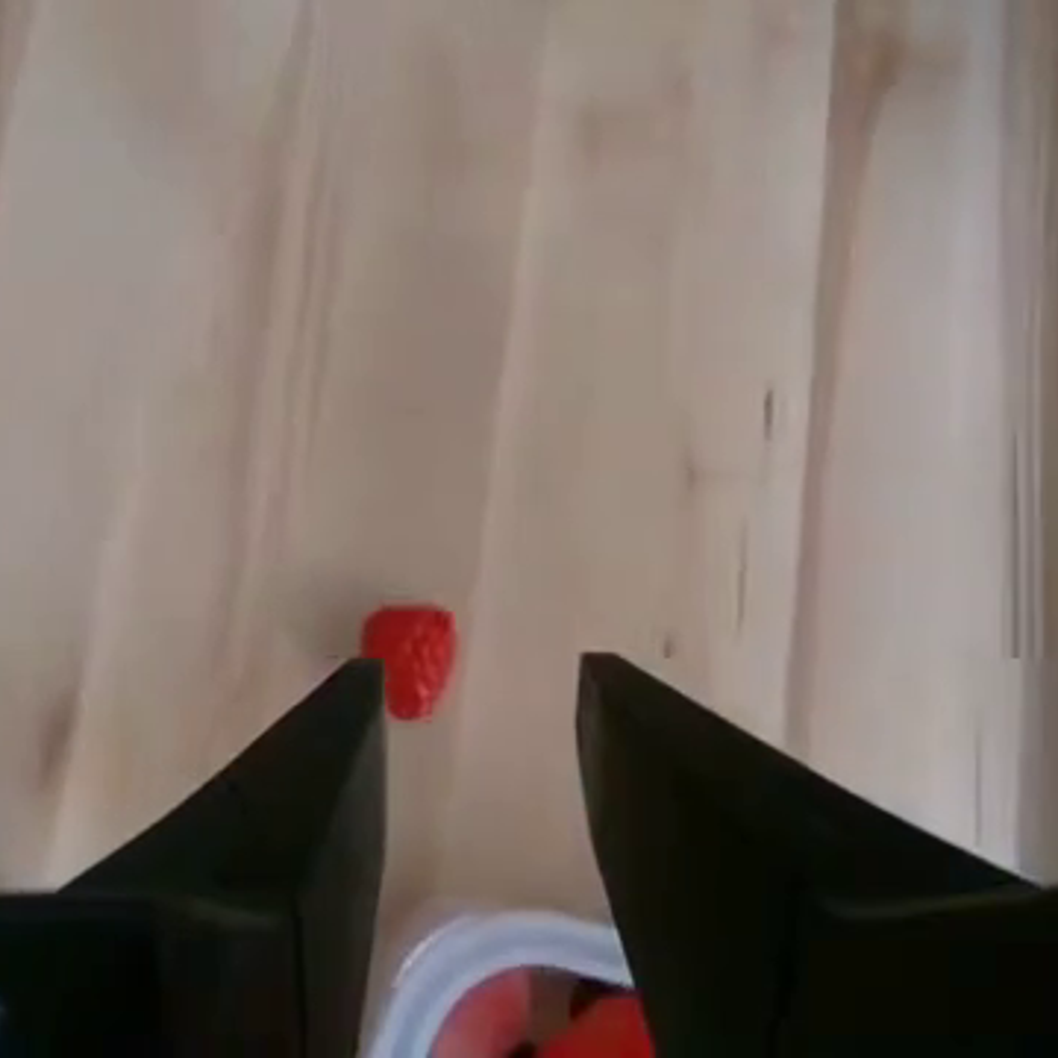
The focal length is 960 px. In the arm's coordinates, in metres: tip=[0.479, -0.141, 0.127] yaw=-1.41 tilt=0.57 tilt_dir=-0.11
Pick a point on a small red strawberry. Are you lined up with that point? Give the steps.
Small red strawberry: at (409, 656)
Where the gripper would land: (357, 700)
Offset right in the picture ≈ 0.010 m
Offset up in the picture ≈ 0.010 m
Picture right, in the arm's axes = (cos(yaw), sin(yaw)) = (cos(-1.41), sin(-1.41)) = (0.160, -0.987)
Picture up, in the arm's axes = (-sin(yaw), cos(yaw)) = (0.987, 0.160)
Move = offset right × picture right + offset up × picture up = 0.010 × (0.160, -0.987) + 0.010 × (0.987, 0.160) = (0.011, -0.008) m
Target = tip + move = (0.479, -0.141) + (0.011, -0.008) = (0.490, -0.149) m
Distance to move = √(0.011² + (-0.008)²) = 0.014 m
Lined up (within 0.02 m)? 0.014 < 0.02, so yes
